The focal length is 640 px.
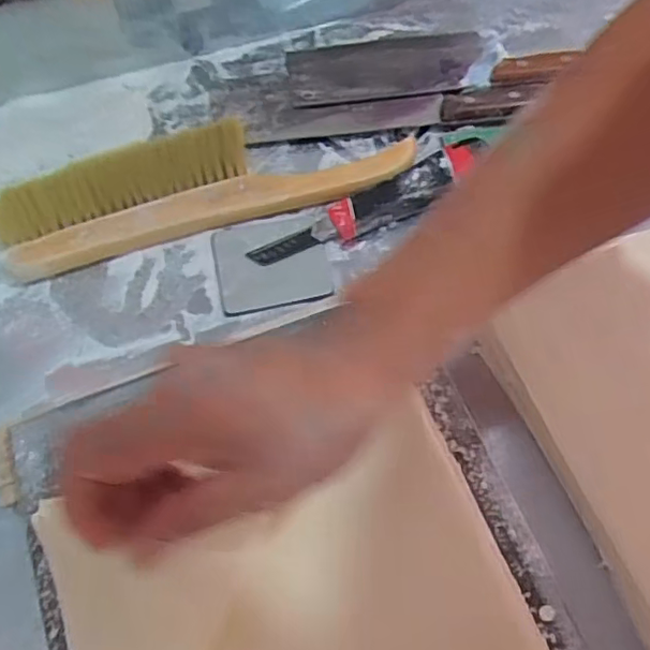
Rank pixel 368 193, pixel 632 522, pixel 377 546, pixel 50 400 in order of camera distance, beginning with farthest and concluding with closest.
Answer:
pixel 368 193, pixel 50 400, pixel 632 522, pixel 377 546

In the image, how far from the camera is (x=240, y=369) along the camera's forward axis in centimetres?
25.5

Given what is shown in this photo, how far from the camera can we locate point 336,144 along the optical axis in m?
0.559

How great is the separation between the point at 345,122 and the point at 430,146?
0.255 feet

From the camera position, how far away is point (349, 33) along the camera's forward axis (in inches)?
25.21

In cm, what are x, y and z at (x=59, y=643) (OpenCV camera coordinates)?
(-14.2, 17.1, 34.3)

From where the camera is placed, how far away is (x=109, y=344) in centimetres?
47.1

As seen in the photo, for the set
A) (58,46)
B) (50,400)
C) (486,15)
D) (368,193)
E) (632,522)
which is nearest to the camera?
(632,522)

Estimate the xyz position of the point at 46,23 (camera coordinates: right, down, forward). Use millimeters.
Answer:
(-235, -254, 539)

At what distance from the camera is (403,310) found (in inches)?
11.26

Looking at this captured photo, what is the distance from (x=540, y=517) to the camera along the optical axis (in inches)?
16.04

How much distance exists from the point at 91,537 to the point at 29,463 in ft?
0.471

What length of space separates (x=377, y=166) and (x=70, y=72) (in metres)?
0.306

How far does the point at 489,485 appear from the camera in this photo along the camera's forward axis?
1.244 ft

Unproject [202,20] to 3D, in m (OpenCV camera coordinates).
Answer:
(-0.114, -0.283, 0.596)

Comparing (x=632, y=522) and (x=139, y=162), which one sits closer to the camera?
(x=632, y=522)

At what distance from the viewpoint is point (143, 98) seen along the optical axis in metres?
0.587

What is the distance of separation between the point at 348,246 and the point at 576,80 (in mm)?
231

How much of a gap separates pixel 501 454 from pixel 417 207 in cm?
20.4

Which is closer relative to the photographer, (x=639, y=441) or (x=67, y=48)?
(x=639, y=441)

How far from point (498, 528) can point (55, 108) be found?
49.3cm

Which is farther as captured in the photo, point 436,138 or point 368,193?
point 436,138

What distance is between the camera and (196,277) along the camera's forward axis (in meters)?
0.495
